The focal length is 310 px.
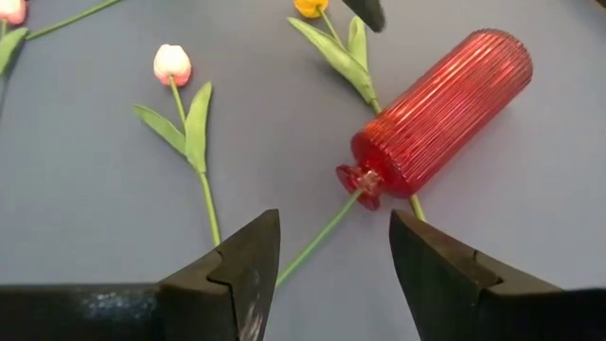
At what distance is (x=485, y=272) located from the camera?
64mm

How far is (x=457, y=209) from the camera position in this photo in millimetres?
196

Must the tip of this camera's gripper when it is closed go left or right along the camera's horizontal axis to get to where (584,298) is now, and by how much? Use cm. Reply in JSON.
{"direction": "right", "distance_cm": 2.5}

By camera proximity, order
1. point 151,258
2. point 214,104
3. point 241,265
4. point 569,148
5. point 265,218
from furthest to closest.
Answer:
point 214,104, point 151,258, point 569,148, point 265,218, point 241,265

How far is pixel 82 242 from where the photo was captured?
251 millimetres

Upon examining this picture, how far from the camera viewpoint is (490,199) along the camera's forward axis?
0.636 ft

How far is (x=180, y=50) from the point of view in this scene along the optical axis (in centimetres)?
30.4

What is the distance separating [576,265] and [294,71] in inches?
9.59

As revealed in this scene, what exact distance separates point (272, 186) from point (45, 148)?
0.259m

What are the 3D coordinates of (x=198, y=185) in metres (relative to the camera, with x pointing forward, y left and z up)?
(0.250, 0.089, -0.011)

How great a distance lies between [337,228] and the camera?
0.208 metres

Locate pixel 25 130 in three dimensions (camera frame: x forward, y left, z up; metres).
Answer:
(0.334, 0.313, 0.046)

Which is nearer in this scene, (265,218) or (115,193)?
(265,218)

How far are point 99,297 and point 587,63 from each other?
306mm

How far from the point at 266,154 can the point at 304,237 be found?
0.076m

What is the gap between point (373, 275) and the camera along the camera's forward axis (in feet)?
0.623

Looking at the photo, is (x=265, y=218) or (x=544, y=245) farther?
(x=544, y=245)

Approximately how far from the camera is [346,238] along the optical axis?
204 millimetres

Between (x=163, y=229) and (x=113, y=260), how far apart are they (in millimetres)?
46

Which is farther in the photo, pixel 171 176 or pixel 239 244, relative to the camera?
pixel 171 176

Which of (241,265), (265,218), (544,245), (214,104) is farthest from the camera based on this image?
(214,104)

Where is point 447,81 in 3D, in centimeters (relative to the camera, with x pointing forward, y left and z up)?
(17.7, -8.1, 5.2)

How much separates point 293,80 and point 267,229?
8.43 inches

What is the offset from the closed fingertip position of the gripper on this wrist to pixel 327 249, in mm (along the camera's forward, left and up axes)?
(94, -3, -33)

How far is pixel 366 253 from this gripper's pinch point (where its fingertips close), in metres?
0.098

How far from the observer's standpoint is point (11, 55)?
0.398 m

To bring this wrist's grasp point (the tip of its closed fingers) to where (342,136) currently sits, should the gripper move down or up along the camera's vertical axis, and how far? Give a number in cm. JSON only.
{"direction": "up", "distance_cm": 4.6}
